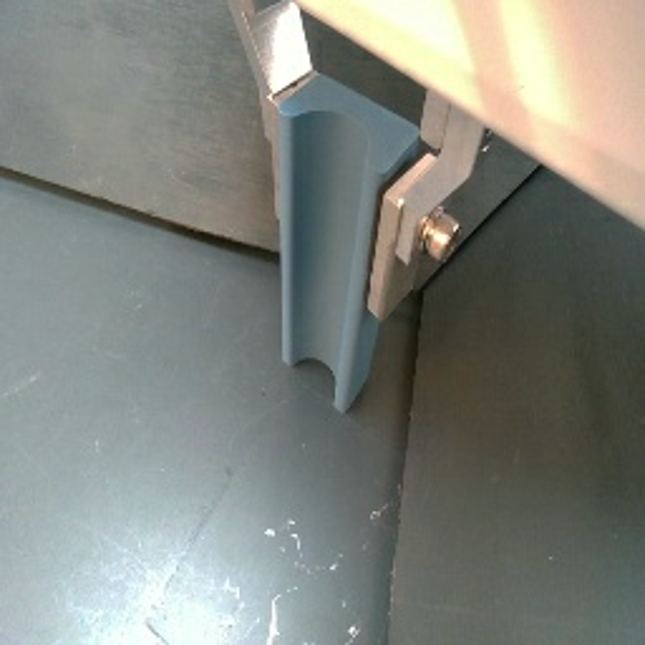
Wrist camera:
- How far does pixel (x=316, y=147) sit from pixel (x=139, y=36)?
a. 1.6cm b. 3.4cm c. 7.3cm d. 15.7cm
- d
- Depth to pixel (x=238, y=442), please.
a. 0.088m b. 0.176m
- b
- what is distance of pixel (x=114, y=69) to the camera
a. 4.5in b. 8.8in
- b
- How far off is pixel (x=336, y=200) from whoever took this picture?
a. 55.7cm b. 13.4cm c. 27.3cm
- b
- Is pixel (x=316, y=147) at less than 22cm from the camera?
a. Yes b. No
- a
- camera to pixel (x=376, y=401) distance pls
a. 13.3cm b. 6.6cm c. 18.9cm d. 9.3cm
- c
